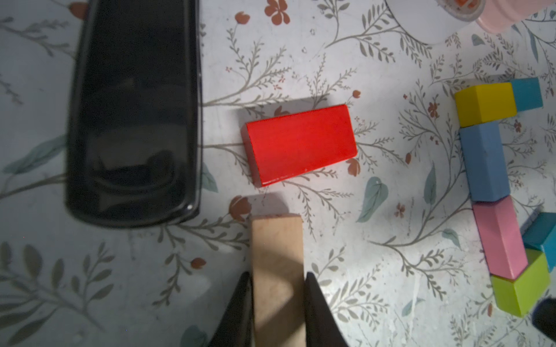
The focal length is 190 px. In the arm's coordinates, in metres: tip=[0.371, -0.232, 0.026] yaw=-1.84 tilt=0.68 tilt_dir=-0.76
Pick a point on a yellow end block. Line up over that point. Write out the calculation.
Yellow end block: at (485, 103)
Spot straight below the gripper: (277, 283)
Gap right in the picture ≈ 0.180 m
Gap up in the picture ≈ 0.112 m
Picture right, in the arm's axes = (cos(yaw), sin(yaw)) = (cos(-1.84), sin(-1.84)) = (-0.266, -0.964)
Picture up, in the arm's axes = (-sin(yaw), cos(yaw)) = (0.964, -0.266)
Move = gap right · picture right + gap up · picture up = 0.180 · (-0.266, -0.964) + 0.112 · (0.964, -0.266) = (0.060, -0.203) m
Goal = tip + move = (0.371, -0.232) + (0.060, -0.203) = (0.431, -0.435) m
Length of the move = √(0.060² + (-0.203)²) = 0.212 m
Lined up to begin with (within 0.02 m)? 0.212 ≥ 0.02, so no
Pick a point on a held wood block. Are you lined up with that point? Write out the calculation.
Held wood block: at (276, 255)
Spot straight below the gripper: (277, 283)
Gap right in the picture ≈ -0.005 m
Gap up in the picture ≈ 0.015 m
Picture right, in the arm's axes = (cos(yaw), sin(yaw)) = (cos(-1.84), sin(-1.84)) = (-0.266, -0.964)
Picture up, in the arm's axes = (-sin(yaw), cos(yaw)) = (0.964, -0.266)
Move = gap right · picture right + gap up · picture up = -0.005 · (-0.266, -0.964) + 0.015 · (0.964, -0.266) = (0.016, 0.001) m
Goal = tip + move = (0.371, -0.232) + (0.016, 0.001) = (0.387, -0.231) m
Length of the move = √(0.016² + 0.001²) = 0.016 m
Lined up (within 0.02 m)? 0.016 < 0.02, so yes
